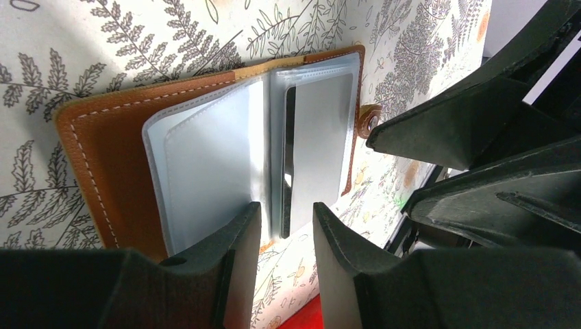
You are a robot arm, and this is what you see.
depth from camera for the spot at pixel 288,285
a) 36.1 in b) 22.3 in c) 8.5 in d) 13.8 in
c) 8.5 in
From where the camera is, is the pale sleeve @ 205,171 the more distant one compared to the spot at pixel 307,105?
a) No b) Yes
a) No
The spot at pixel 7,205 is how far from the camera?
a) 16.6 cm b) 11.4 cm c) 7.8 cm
c) 7.8 cm
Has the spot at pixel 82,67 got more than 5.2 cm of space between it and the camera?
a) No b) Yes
b) Yes
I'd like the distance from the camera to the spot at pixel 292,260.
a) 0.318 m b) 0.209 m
b) 0.209 m
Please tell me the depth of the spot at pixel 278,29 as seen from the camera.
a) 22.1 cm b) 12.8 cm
b) 12.8 cm
